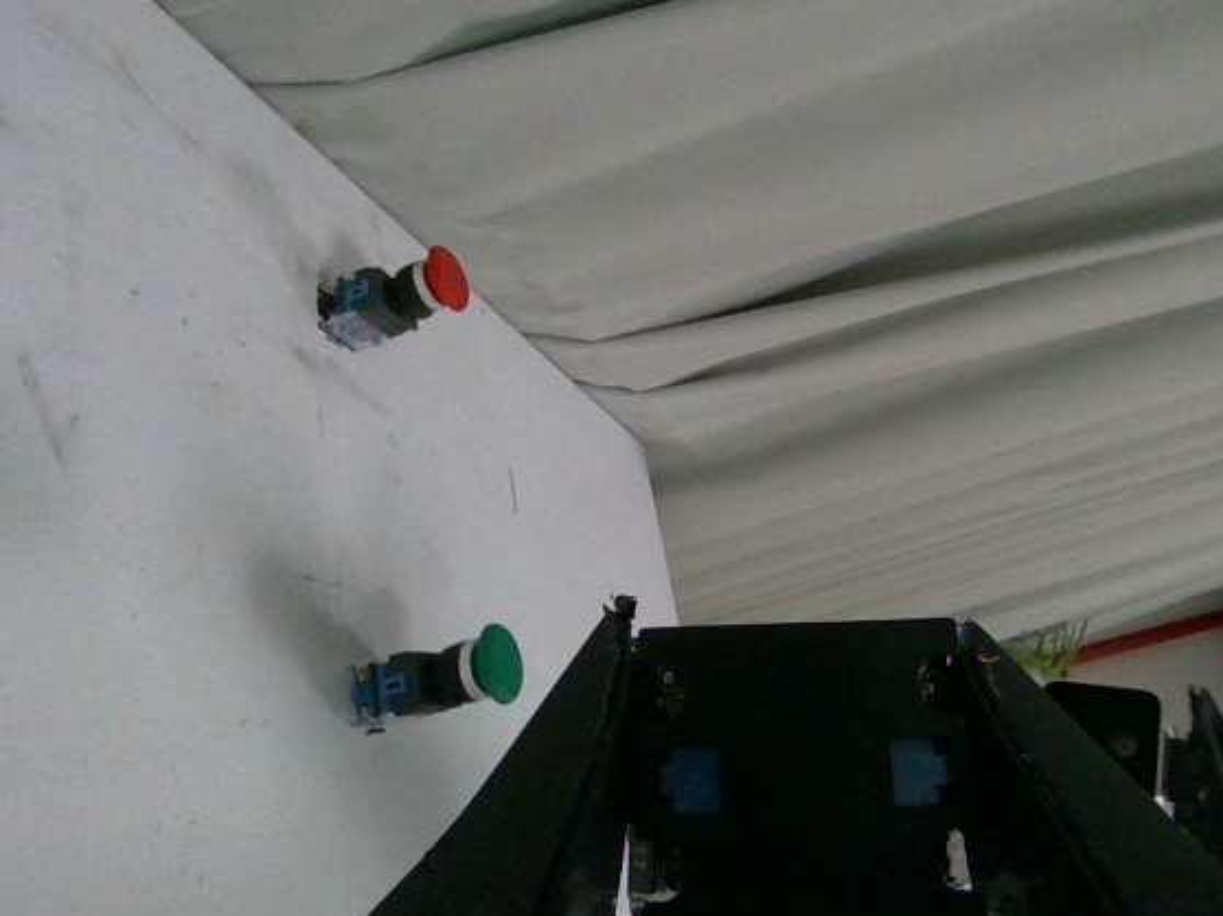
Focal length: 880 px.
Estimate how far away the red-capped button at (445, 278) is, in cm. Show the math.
True size ≈ 3.5 cm
Edge pixels: (438, 247), (453, 309)
Size in pixels = sqrt((453 - 438)^2 + (309 - 247)^2) = 64 px
Depth = focal length * true size / size in pixels = 880 * 3.5 / 64 = 48.1 cm
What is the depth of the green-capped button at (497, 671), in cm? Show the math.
True size ≈ 3.5 cm
Edge pixels: (497, 625), (497, 700)
Size in pixels = 700 - 625 = 75 px
Depth = focal length * true size / size in pixels = 880 * 3.5 / 75 = 41.1 cm
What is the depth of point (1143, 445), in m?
1.20
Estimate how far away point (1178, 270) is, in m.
0.78
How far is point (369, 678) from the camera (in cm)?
41.7
